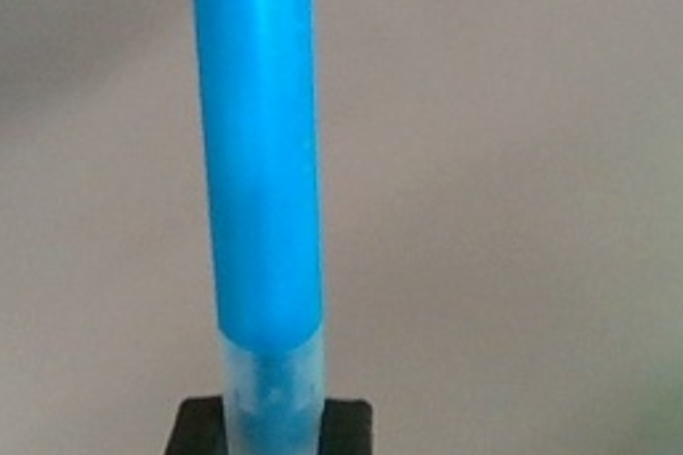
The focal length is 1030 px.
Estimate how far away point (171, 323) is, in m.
0.42
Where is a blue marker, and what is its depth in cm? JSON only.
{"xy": [245, 22], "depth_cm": 12.2}
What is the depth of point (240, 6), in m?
0.12
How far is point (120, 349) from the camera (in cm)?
41.7
